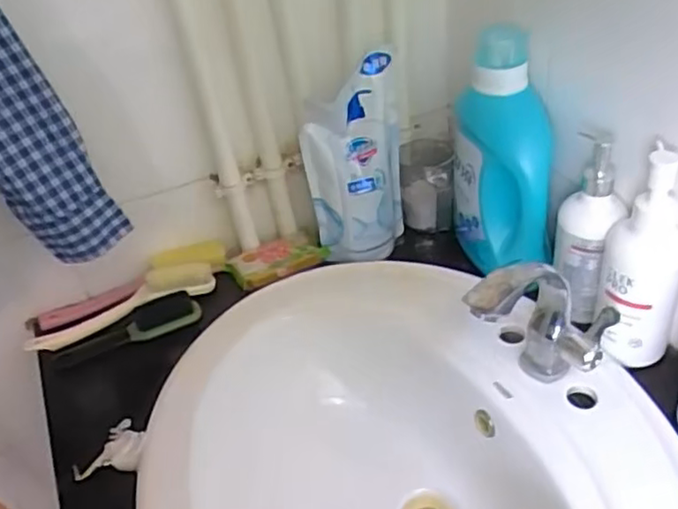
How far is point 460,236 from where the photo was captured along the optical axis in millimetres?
810

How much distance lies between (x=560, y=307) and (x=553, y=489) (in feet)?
0.542

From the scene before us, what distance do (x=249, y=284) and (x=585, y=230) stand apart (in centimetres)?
39.5

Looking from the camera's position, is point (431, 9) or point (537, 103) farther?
point (431, 9)

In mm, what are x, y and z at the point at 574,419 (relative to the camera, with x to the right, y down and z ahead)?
(219, 153, 601)

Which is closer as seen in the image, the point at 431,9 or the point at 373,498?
the point at 373,498

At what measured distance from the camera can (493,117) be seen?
690 mm

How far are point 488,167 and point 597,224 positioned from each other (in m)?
0.135

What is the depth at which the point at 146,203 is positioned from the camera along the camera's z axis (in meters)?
0.839

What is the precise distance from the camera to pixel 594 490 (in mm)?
561

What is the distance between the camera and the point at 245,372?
74.0 centimetres

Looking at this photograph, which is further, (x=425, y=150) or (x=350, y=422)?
(x=425, y=150)

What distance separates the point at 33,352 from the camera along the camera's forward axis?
0.767 meters

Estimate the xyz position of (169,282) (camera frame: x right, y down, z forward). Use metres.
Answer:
(-0.204, 0.033, 0.804)

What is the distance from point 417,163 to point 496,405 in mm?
328

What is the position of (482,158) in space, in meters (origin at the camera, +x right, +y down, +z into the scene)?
(0.156, -0.104, 0.709)

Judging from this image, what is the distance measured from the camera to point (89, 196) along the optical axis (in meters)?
0.699

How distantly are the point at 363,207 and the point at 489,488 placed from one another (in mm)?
338

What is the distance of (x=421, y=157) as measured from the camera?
837 millimetres

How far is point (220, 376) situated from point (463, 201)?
343 millimetres

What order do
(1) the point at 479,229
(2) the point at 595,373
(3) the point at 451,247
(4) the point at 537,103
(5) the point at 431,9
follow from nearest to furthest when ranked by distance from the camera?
1. (2) the point at 595,373
2. (4) the point at 537,103
3. (1) the point at 479,229
4. (3) the point at 451,247
5. (5) the point at 431,9

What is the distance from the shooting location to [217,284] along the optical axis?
0.848m

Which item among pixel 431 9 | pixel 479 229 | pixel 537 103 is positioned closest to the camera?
pixel 537 103
